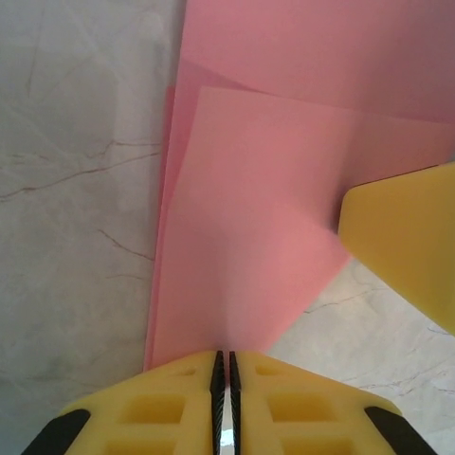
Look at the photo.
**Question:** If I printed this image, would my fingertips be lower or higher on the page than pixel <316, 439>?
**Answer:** higher

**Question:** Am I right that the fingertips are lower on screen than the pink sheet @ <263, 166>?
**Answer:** yes

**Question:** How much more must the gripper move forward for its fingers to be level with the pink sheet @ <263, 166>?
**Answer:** 0.014 m

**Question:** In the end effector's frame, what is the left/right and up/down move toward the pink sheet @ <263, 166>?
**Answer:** right by 0.009 m; up by 0.048 m

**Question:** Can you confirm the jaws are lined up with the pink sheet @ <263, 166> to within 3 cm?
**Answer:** no

